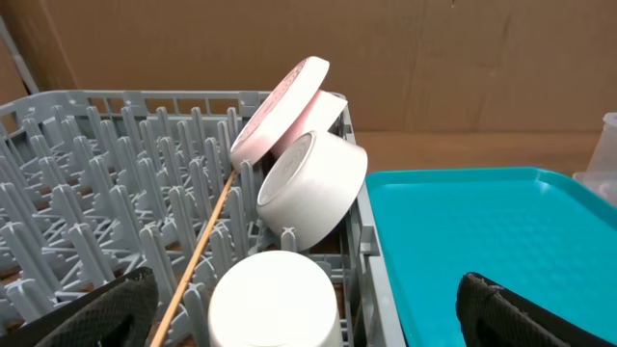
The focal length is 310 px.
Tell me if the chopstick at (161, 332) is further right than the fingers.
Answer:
Nope.
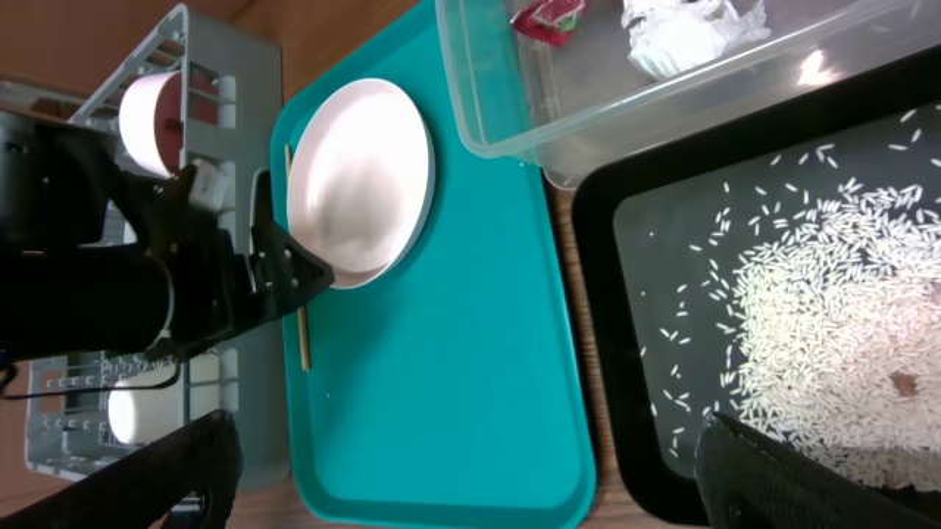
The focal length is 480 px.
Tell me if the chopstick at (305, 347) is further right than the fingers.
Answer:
Nope.
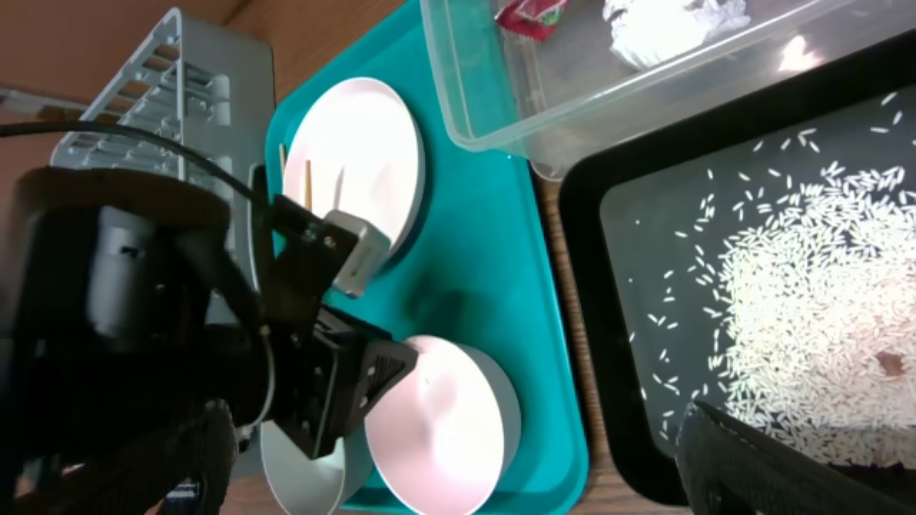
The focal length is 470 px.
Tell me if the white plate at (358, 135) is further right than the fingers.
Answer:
Nope.
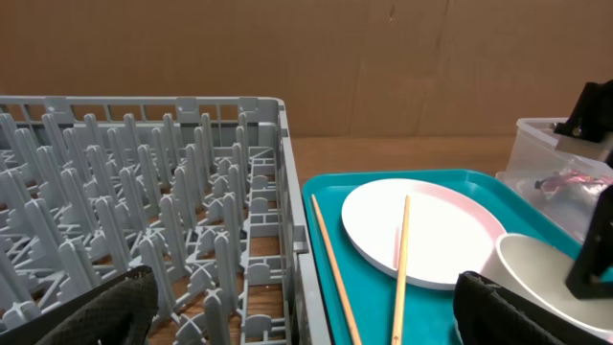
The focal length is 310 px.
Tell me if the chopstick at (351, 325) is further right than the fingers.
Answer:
Yep.
